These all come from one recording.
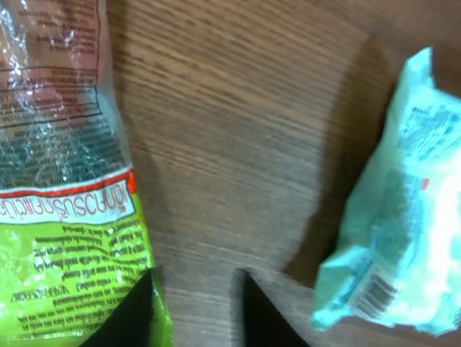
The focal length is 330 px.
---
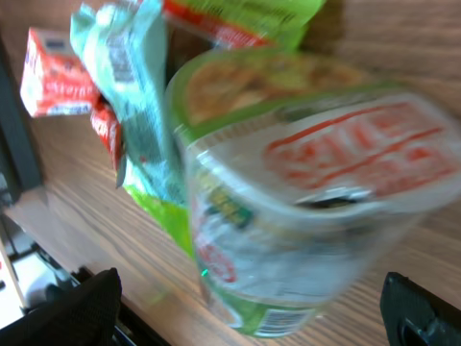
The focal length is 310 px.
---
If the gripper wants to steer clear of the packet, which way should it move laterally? Right
